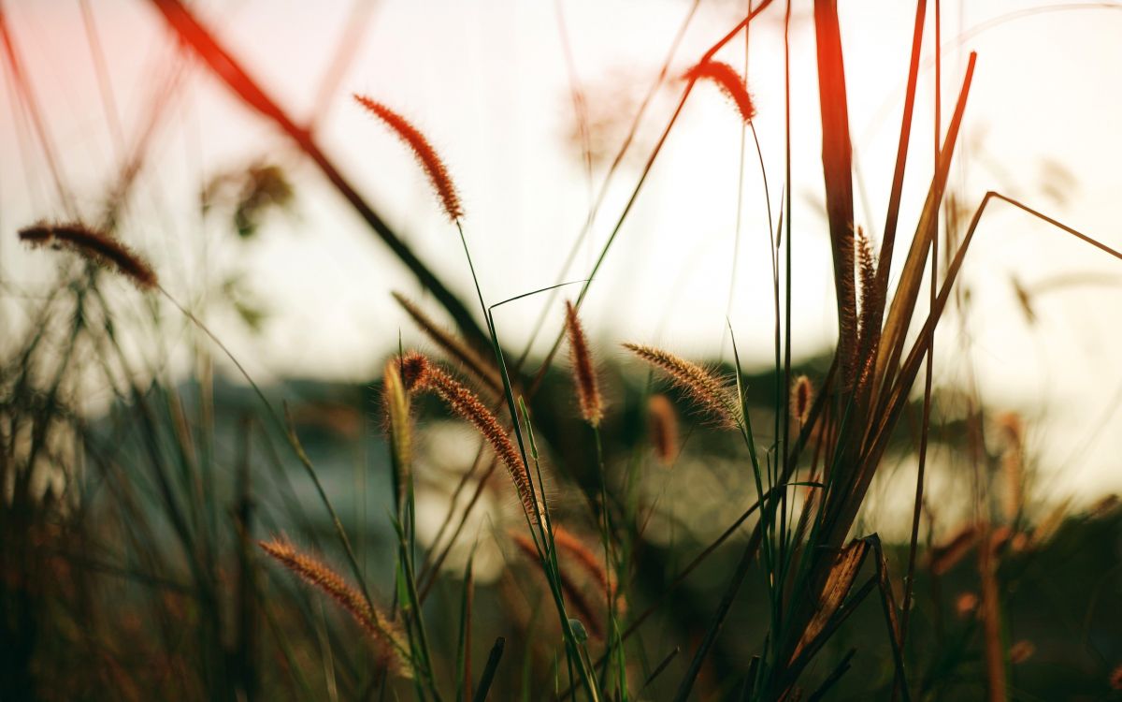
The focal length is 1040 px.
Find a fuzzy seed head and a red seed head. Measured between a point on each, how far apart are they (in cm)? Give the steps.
Fuzzy seed head: at (476, 416), depth ≈ 46.5 cm
Red seed head: at (420, 153), depth ≈ 52.9 cm
Offset across the image ≈ 13.4 cm
Depth offset = 52.9 - 46.5 = 6.4 cm
Distance = √(offset across the image² + depth offset²) = √(13.4² + 6.4²) = 14.8 cm
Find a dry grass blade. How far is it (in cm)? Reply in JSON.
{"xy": [920, 248], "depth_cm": 43.3}
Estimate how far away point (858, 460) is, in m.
0.415
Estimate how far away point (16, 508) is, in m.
0.686
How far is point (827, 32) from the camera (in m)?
0.447
